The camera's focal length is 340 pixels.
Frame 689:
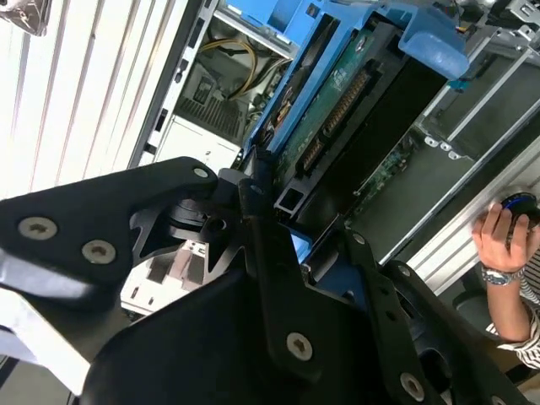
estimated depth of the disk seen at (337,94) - 0.119 meters
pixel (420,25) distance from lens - 0.096 meters
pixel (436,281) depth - 0.697 meters
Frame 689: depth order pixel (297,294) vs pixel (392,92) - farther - Pixel (392,92)
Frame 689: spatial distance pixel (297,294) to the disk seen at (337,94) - 0.075 meters
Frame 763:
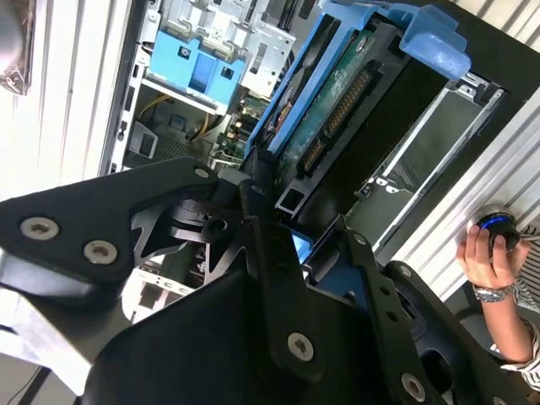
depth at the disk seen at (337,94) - 0.120 meters
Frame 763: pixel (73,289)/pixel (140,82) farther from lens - Pixel (140,82)
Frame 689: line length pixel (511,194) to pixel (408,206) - 0.250 meters
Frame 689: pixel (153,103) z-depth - 0.327 meters
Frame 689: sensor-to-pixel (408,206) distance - 0.459 meters
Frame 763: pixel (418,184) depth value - 0.378 meters
